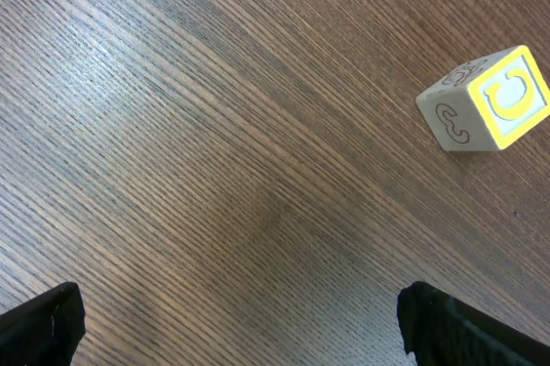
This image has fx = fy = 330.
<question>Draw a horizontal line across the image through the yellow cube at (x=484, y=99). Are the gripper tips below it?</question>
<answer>Yes.</answer>
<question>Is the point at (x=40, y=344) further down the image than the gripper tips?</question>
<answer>Yes.</answer>
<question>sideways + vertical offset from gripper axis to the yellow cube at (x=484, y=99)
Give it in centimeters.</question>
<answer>9.0 cm right; 4.5 cm up.</answer>
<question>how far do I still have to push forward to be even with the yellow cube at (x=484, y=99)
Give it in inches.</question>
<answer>2.2 in.</answer>
